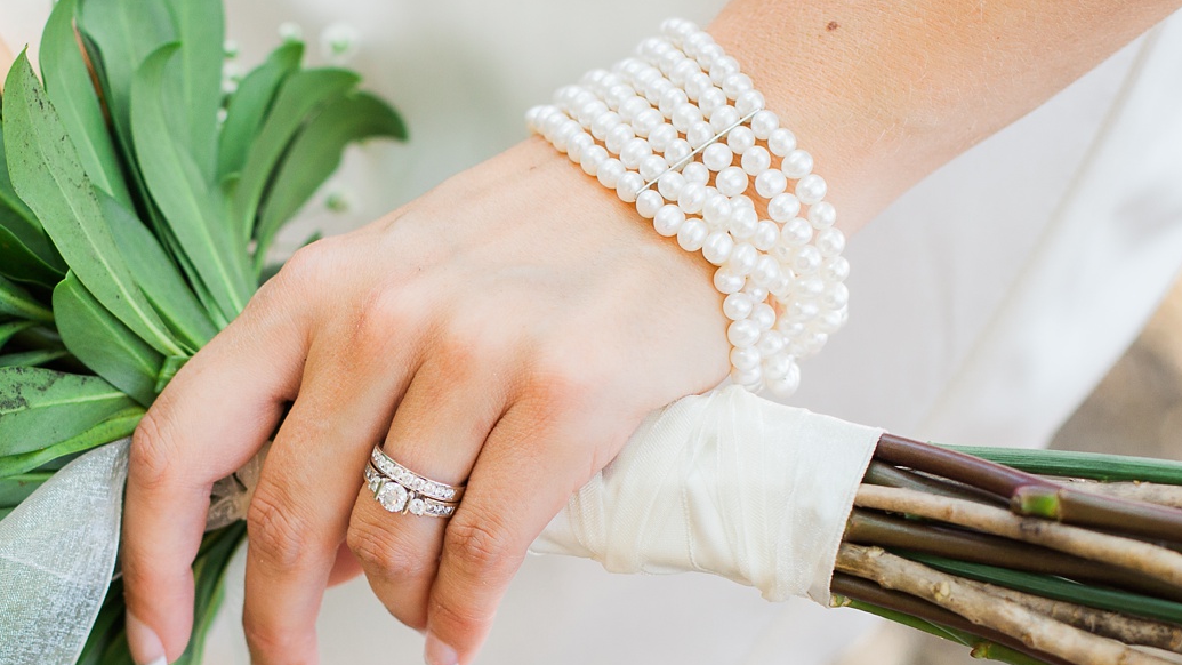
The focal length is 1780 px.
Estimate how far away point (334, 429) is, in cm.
30.7
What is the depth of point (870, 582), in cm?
29.4
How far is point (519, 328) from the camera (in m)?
0.299
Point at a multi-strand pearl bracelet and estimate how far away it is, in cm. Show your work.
Pixel: (706, 190)
Endpoints: (622, 62), (825, 346)
Span in pixels = √((825 - 622)² + (346 - 62)²) = 349 px
Actual span ≈ 6.1 cm
Distance = focal length × actual span / span in pixels = 1780 × 6.1 / 349 = 31.1 cm
